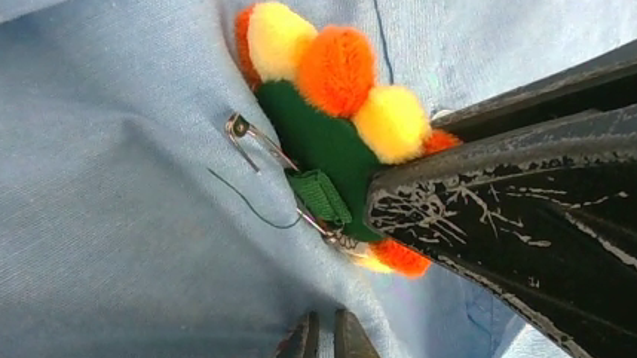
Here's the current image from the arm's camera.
Report fingertip-to-brooch range. Give it in cm. Leave out the unit.

6.6

Left or right of the claw is the garment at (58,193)?

left

what depth is the garment at
Give it in cm. Leave out the unit.

10.5

